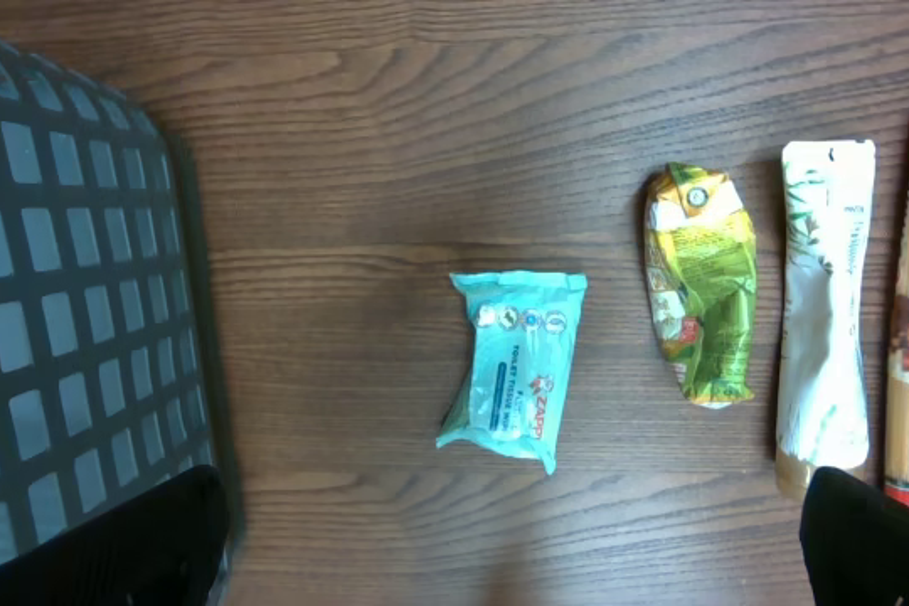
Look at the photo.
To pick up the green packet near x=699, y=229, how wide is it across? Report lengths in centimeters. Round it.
That'd be about 6cm.
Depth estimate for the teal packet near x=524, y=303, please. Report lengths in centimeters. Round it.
The depth is 34cm.
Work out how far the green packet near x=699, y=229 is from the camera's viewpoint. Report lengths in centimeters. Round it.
Depth: 29cm.
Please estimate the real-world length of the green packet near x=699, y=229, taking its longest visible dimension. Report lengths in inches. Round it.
That's around 5in.
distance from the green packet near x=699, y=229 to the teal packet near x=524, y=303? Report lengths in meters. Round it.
~0.11m
